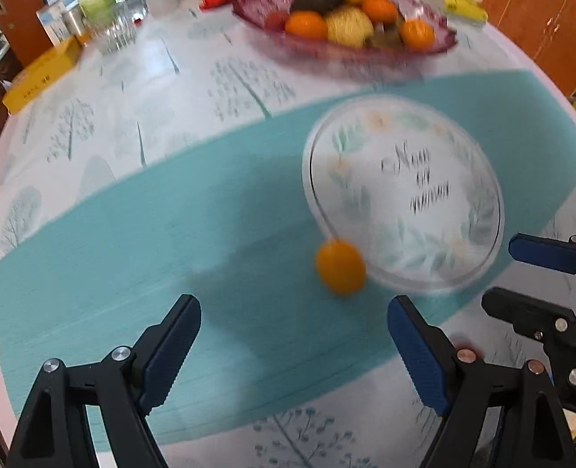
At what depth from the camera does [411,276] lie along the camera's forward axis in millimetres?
188

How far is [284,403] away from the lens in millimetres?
158

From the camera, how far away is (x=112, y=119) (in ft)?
0.827

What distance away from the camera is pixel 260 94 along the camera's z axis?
0.834 feet

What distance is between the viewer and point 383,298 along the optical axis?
0.599 ft

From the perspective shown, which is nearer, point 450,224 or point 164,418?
point 164,418

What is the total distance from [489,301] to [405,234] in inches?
3.88

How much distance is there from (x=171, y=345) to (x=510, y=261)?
0.267m

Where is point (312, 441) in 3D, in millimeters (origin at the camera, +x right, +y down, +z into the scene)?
(17, 143, 147)

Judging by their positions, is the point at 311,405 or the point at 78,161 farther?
the point at 78,161

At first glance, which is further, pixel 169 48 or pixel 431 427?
pixel 169 48

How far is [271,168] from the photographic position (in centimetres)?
22.1

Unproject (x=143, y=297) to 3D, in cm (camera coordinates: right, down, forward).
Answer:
(-11.0, 4.9, 18.3)

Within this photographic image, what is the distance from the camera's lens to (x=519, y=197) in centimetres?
21.2

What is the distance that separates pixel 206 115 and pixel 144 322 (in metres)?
0.199

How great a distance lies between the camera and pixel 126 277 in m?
0.189

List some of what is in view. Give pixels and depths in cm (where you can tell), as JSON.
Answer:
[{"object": "pink glass bowl", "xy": [438, 43]}, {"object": "round white plate", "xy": [407, 192], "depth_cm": 21.3}, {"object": "small orange fruit", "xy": [339, 265], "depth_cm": 16.4}]

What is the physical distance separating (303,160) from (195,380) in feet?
0.628
